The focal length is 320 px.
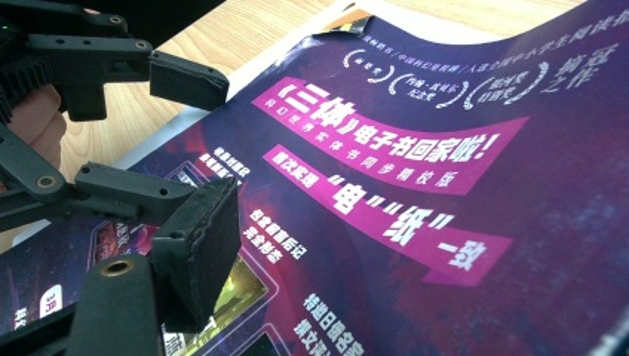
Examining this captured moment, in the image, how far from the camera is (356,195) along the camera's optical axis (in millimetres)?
120

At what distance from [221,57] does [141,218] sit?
7.41 inches

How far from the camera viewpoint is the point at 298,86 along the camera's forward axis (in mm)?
159

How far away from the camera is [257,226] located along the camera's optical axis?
126 mm

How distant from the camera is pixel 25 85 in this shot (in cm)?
14.2

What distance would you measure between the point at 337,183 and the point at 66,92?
14.4 centimetres

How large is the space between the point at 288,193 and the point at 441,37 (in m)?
0.11

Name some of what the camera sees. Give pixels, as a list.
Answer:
- cover (416, 193)

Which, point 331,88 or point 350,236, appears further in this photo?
point 331,88

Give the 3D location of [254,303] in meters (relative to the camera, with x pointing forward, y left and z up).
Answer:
(0.109, 0.020, -0.042)

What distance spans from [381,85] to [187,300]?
4.61 inches

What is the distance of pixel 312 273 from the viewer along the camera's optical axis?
0.11 meters

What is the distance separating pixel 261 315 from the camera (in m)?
0.11

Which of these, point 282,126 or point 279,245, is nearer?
point 279,245

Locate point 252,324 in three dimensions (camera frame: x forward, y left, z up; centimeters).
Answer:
(10.5, 2.0, -4.8)

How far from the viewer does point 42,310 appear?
4.96 inches

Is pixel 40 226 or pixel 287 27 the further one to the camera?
pixel 287 27

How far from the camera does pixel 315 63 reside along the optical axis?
16.4cm
